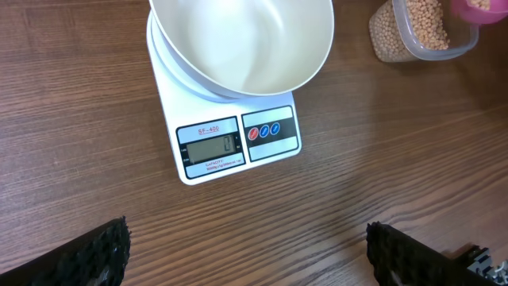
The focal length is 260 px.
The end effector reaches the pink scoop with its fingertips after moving 273 mm right, 76 mm up and 284 mm forward.
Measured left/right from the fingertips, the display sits 41 mm left.
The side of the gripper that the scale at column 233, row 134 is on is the left.
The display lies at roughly 278 mm from the camera.
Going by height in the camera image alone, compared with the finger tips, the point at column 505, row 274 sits lower.
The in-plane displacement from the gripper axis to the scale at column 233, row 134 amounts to 23 mm left and 45 mm down.
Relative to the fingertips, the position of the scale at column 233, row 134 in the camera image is higher.
